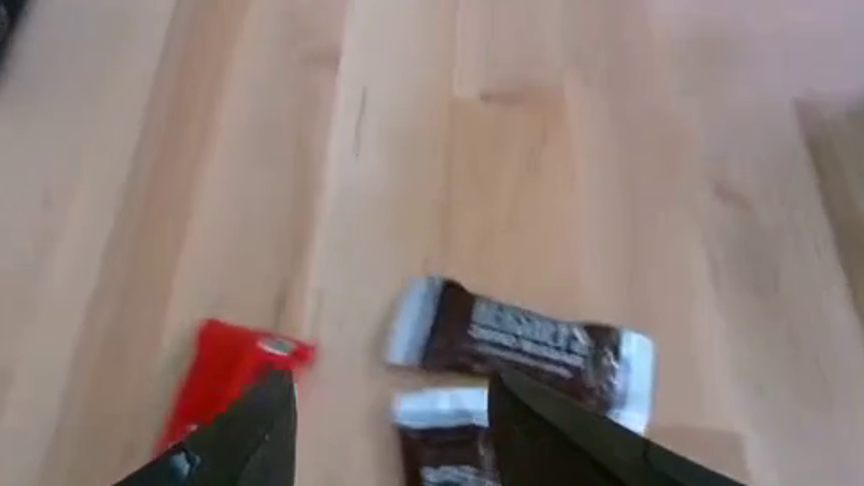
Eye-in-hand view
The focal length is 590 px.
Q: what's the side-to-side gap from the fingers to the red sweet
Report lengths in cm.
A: Left: 4.3 centimetres.
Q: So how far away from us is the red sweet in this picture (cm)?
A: 17.2 centimetres.
